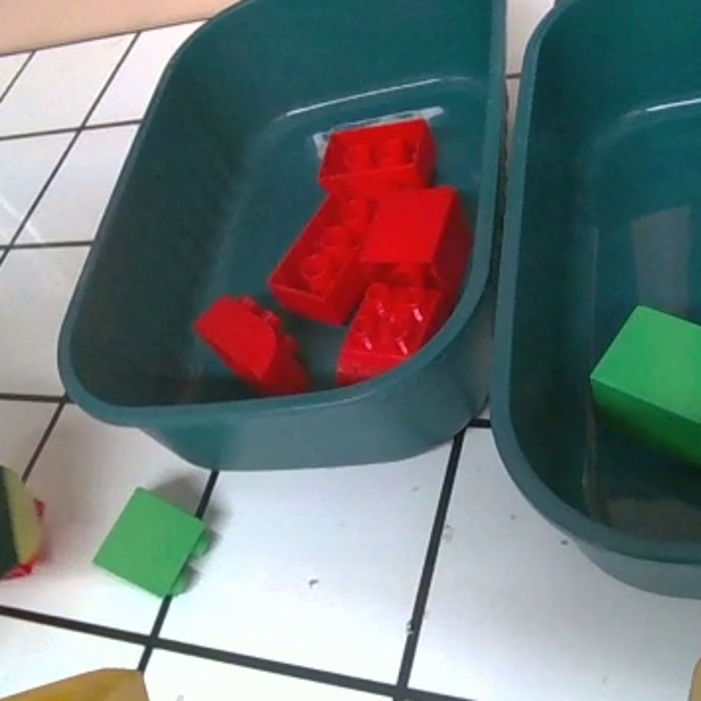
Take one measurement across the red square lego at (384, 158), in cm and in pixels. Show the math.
Real size ≈ 5.4 cm
Edge pixels: (320, 167), (436, 151)
Size in the image = sqrt((436 - 320)^2 + (167 - 151)^2) = 117 px
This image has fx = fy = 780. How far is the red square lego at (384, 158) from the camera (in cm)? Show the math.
Depth = focal length * real size / size in the image = 780 * 5.4 / 117 = 36.0 cm
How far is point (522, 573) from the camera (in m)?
0.258
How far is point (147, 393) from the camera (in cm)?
31.8
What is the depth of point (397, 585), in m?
0.270
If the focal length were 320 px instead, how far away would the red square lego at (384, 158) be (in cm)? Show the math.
Depth = focal length * real size / size in the image = 320 * 5.4 / 117 = 14.8 cm
